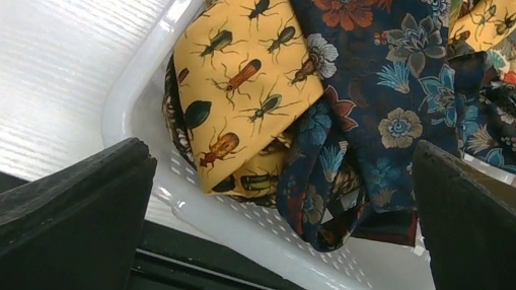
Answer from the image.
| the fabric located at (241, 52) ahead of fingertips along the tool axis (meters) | 0.080 |
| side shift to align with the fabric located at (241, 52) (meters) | left by 0.023 |
